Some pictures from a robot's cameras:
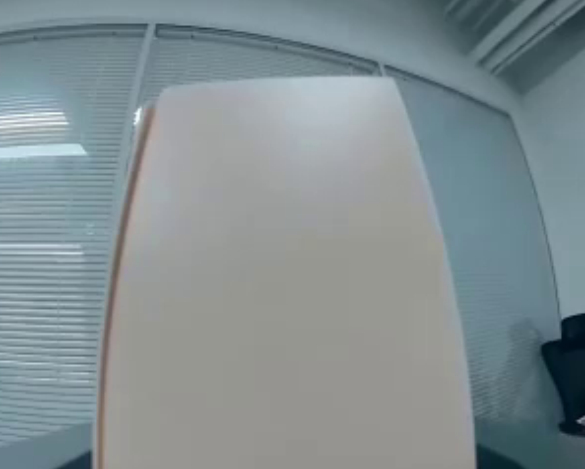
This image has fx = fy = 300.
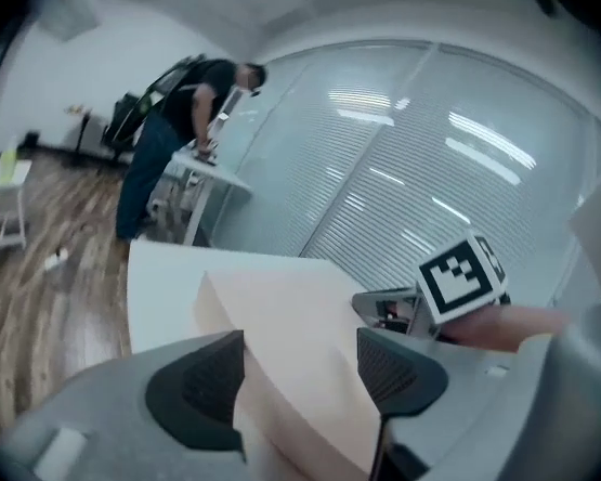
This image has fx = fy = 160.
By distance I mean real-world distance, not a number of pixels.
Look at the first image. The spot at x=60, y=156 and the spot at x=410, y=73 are 1.74 metres apart.
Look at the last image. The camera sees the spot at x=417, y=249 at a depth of 0.59 metres.
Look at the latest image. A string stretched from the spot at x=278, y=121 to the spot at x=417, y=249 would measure 1.44 metres.
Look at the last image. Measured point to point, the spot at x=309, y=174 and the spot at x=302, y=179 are 0.05 metres apart.
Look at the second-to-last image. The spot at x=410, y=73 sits 1.55 metres from the camera.
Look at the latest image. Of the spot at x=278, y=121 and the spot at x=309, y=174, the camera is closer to the spot at x=309, y=174.
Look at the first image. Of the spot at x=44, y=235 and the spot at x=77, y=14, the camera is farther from the spot at x=77, y=14.
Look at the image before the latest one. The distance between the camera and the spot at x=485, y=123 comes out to 1.69 metres.
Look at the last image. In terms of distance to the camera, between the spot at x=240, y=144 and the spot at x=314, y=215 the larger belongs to the spot at x=240, y=144.
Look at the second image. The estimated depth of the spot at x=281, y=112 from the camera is 1.28 metres.
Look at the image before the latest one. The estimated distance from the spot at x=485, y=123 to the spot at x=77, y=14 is 2.35 metres.
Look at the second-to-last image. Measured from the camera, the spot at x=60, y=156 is 0.87 metres away.
